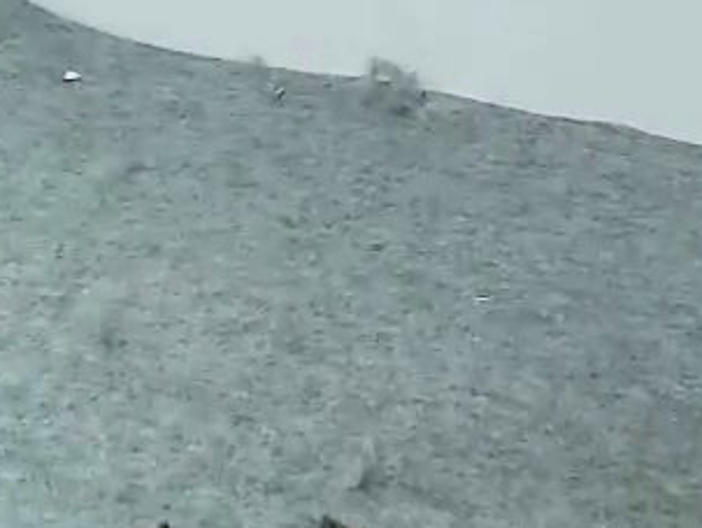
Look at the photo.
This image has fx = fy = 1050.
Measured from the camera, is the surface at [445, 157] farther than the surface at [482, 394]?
Yep
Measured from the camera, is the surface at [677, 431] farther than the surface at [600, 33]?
Nope
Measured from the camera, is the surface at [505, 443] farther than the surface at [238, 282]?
Nope
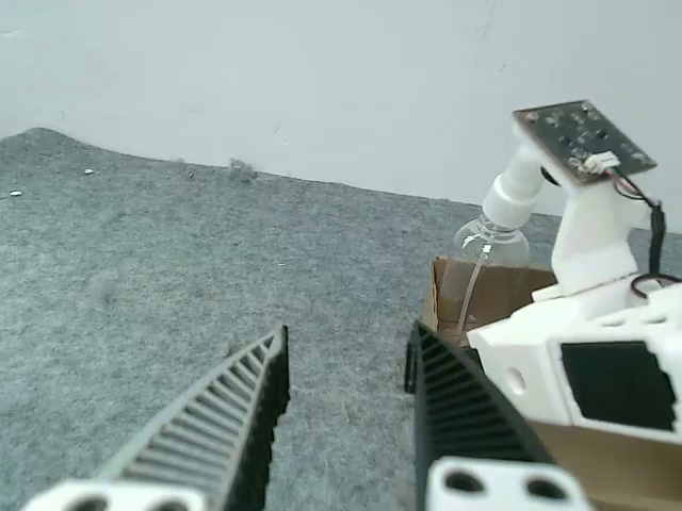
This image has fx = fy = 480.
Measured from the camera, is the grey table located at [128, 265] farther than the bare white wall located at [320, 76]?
Nope
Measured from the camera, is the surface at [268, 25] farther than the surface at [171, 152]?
Nope
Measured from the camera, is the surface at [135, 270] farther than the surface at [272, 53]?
Nope
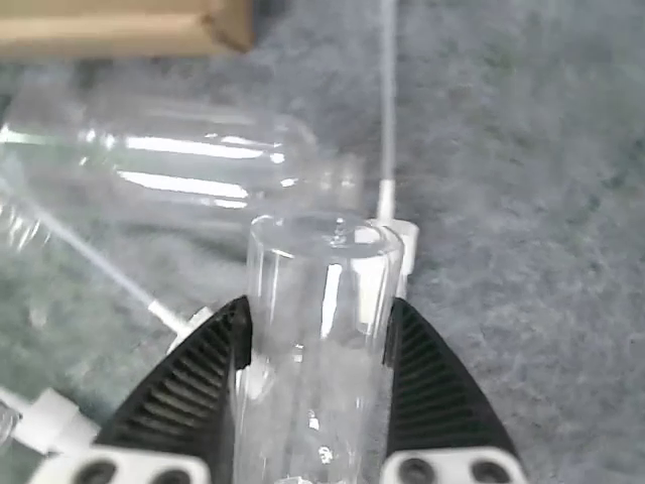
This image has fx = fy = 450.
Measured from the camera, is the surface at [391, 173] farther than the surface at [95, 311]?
Nope
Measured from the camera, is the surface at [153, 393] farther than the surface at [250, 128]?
Nope
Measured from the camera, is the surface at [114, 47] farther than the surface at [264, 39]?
Nope
